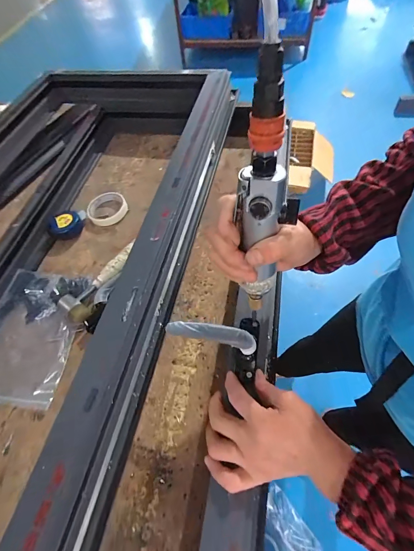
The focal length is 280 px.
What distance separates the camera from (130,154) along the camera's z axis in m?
0.769

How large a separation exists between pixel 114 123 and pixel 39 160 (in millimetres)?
236

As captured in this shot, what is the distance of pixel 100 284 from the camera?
0.528m

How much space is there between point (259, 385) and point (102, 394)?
18.9 centimetres

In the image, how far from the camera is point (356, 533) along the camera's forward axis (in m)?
0.255

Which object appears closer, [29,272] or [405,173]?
[405,173]

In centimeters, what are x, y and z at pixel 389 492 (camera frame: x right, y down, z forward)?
(16.0, 19.1, 24.8)

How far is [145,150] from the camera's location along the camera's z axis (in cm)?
76.8

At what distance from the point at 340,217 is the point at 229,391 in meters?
0.240

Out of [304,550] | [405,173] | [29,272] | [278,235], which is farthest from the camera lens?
[304,550]

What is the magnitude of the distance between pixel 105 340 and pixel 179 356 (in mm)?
156

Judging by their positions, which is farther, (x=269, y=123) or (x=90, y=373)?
(x=90, y=373)

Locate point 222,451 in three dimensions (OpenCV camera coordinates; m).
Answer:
(0.017, 0.197, 0.315)

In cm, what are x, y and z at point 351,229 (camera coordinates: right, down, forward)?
(16.7, -5.3, 32.7)

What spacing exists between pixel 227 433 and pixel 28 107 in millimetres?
945

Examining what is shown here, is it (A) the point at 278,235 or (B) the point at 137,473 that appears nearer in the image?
(A) the point at 278,235

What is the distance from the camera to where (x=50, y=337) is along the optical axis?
498 mm

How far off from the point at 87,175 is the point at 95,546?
0.727 metres

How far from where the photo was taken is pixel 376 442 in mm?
563

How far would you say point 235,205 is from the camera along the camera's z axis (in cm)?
26.5

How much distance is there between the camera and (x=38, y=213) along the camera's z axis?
0.608 m

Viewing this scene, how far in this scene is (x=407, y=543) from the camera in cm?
23.5

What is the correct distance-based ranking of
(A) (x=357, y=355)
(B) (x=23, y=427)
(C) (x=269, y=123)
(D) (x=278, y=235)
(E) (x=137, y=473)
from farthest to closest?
(A) (x=357, y=355)
(B) (x=23, y=427)
(E) (x=137, y=473)
(D) (x=278, y=235)
(C) (x=269, y=123)
